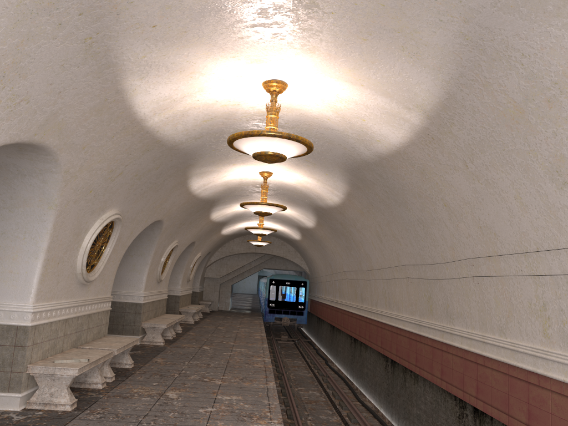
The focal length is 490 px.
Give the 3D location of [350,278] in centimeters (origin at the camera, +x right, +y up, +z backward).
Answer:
(197, -195, -1461)

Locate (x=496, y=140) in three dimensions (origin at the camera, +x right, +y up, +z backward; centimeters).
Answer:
(198, 68, -460)

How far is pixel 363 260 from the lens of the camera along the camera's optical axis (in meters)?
12.3

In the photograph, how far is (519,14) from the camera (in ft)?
10.8

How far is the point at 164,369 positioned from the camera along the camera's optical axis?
8.92 m

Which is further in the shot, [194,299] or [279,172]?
[194,299]

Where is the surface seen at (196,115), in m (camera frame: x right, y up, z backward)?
(-1.16, 1.28, -6.49)

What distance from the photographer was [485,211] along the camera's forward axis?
5.54 m

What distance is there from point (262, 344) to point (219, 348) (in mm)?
1628

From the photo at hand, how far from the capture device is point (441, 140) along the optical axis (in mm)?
5402

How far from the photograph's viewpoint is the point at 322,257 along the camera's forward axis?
18.5m

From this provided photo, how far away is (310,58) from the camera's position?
507 cm

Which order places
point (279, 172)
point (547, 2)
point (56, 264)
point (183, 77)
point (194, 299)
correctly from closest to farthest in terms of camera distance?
1. point (547, 2)
2. point (183, 77)
3. point (56, 264)
4. point (279, 172)
5. point (194, 299)

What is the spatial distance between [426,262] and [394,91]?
3.71 meters

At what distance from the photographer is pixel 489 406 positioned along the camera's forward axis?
5930mm

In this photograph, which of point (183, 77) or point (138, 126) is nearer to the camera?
point (183, 77)

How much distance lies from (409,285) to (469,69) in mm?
5639

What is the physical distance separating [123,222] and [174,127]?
2603 mm

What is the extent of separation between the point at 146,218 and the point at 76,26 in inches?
245

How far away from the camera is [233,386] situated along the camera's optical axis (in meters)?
7.89

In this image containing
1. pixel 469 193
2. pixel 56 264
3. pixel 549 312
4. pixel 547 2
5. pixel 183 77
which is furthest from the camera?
pixel 56 264

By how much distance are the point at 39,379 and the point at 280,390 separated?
764 centimetres

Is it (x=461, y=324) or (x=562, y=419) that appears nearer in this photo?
(x=562, y=419)
